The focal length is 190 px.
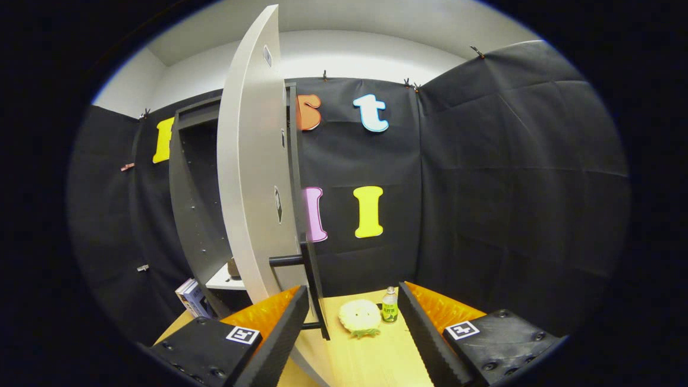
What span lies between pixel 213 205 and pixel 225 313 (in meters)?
0.474

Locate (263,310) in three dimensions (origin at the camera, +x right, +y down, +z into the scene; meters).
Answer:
(-0.052, 0.082, 0.094)

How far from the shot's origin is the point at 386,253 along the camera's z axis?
3.499 feet

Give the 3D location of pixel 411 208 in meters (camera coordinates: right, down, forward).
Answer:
(0.390, 0.099, 1.073)

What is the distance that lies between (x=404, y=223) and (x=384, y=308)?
592 millimetres

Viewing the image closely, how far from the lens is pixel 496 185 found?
605 millimetres

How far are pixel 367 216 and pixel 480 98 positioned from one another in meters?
0.900

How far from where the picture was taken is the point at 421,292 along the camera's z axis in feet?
0.359

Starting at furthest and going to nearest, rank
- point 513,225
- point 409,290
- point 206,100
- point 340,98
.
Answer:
1. point 340,98
2. point 513,225
3. point 206,100
4. point 409,290

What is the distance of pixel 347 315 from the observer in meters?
0.605

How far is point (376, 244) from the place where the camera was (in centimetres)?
105.6

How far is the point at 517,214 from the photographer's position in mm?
507

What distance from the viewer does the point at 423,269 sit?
1.058 meters

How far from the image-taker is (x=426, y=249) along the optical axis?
3.382 feet

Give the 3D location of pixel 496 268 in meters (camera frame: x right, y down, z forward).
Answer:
(0.639, 0.351, 0.568)

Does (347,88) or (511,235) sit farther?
(347,88)

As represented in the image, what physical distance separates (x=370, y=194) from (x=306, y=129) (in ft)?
1.713

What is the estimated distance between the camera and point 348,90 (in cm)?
99.1

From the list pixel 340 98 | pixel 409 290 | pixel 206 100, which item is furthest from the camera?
pixel 340 98

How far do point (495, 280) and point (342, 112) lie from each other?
1213 millimetres

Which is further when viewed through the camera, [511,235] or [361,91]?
[361,91]

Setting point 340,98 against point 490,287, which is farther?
point 340,98

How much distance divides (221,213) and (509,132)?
3.977ft
